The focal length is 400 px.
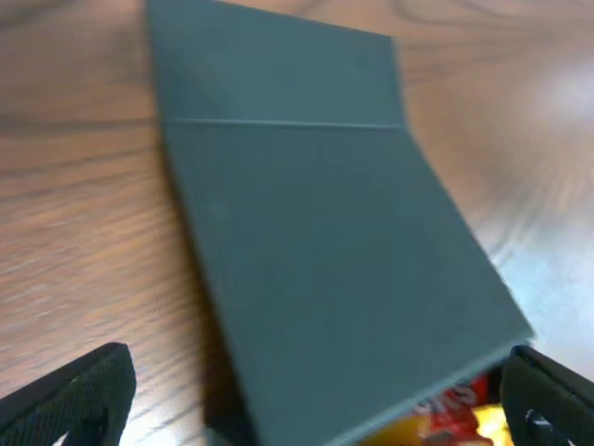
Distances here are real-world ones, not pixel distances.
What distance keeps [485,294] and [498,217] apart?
0.599 feet

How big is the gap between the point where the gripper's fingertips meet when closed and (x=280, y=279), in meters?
0.104

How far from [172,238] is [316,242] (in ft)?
0.255

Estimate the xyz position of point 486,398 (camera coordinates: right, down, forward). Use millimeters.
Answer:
(114, 105, 235)

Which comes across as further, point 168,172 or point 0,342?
point 168,172

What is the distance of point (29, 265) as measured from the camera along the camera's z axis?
186 mm

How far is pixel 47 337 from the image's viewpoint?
187mm

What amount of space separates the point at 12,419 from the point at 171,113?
0.617 ft

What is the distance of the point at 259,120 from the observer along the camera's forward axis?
0.833ft

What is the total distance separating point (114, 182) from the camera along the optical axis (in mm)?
208

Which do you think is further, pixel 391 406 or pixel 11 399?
pixel 391 406

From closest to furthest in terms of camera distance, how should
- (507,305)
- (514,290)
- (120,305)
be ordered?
(120,305) → (507,305) → (514,290)

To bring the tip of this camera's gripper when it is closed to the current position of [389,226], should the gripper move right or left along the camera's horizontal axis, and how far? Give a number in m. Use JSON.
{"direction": "right", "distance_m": 0.051}

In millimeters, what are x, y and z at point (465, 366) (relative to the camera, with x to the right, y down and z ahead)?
(90, 77, 210)

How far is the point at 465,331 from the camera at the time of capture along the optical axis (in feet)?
0.725

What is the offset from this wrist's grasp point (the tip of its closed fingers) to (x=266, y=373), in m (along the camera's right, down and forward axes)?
(-0.016, 0.031, 0.078)

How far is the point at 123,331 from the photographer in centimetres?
20.4

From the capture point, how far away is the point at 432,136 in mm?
350

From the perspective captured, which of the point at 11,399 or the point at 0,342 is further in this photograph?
the point at 0,342

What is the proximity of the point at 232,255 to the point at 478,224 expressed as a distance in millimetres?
270

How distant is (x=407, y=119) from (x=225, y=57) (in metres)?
0.162

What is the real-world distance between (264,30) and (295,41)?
2.4 cm

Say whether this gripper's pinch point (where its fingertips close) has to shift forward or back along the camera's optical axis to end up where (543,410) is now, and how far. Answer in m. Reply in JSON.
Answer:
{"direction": "back", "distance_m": 0.020}

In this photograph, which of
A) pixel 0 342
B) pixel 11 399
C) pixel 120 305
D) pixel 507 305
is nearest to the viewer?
pixel 11 399

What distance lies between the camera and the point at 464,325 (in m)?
0.223

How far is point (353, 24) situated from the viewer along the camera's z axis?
0.311 meters

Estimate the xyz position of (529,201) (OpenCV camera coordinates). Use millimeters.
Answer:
(254, -24, 427)
